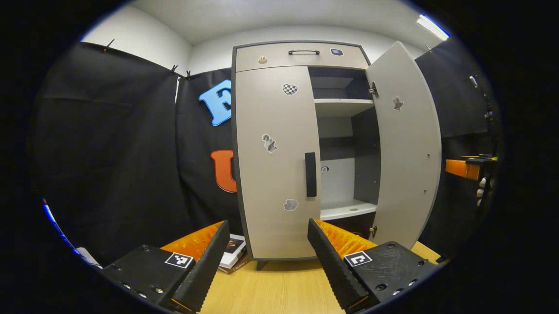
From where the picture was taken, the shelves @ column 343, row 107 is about 0.526 m away.
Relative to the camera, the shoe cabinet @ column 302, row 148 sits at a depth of 0.473 m.
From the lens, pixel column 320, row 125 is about 0.741 m away.
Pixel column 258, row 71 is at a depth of 0.466 m.
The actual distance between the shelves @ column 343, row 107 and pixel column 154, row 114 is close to 1.021 m.
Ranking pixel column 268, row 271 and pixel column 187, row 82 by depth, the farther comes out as pixel column 187, row 82.
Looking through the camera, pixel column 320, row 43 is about 0.457 m away.
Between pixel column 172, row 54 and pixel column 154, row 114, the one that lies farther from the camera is pixel column 172, row 54.
